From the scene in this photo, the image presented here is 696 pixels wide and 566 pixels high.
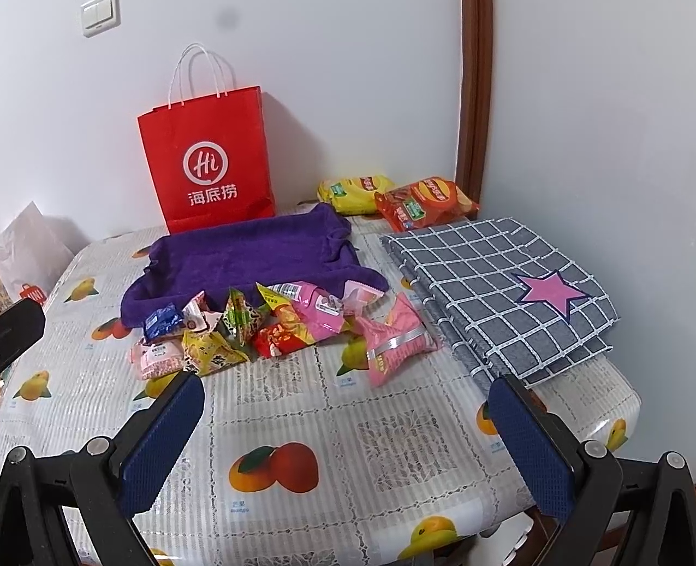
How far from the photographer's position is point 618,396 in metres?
0.29

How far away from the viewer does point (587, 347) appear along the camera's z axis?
0.35 meters

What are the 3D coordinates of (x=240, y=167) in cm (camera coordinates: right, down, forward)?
(-19.7, -21.0, 57.2)

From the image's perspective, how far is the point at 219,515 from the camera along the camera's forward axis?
22.9cm

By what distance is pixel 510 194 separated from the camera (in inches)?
26.50

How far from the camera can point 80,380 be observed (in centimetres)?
33.9

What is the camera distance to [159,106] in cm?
54.7

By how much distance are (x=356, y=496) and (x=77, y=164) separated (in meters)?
0.83

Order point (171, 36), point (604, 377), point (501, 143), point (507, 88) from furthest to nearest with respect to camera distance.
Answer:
point (501, 143)
point (507, 88)
point (171, 36)
point (604, 377)

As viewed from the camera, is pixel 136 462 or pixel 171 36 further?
pixel 171 36

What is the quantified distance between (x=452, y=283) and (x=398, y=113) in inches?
18.09

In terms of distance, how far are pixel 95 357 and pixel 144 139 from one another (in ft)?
1.26

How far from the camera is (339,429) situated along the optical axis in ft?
1.01

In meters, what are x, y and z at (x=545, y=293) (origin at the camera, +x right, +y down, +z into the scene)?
(0.274, 0.015, 0.411)

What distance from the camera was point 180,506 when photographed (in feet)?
0.76

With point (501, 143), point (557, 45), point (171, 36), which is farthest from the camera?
point (501, 143)

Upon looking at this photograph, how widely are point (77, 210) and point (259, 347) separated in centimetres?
65.7

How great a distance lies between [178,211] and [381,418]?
0.53 metres

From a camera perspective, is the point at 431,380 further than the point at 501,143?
No

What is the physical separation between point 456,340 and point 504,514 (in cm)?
20.9

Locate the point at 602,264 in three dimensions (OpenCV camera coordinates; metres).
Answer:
(0.426, -0.029, 0.447)

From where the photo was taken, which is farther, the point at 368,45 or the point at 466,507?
the point at 368,45

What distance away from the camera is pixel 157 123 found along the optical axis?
1.569 ft
